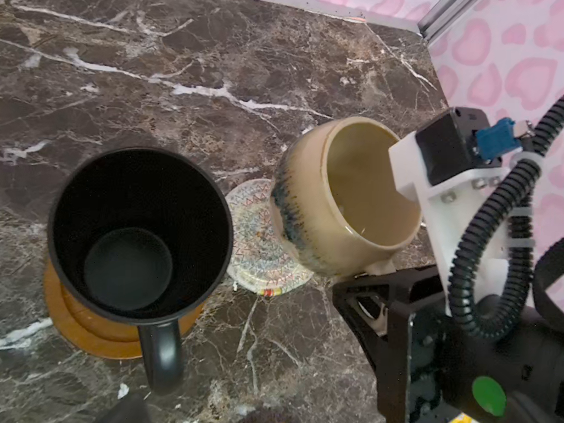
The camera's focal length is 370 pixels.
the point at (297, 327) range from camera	13.4 in
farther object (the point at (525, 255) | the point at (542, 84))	the point at (542, 84)
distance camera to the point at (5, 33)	12.2 in
